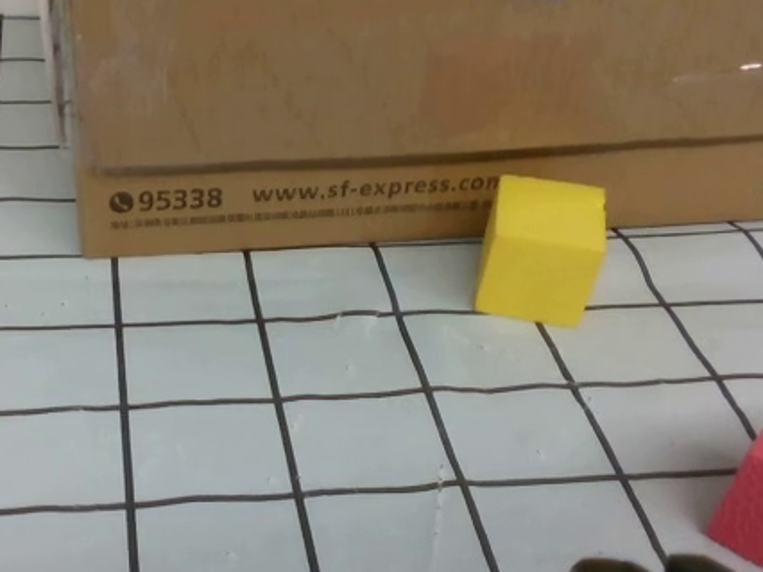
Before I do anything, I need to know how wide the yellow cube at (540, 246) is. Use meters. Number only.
0.038
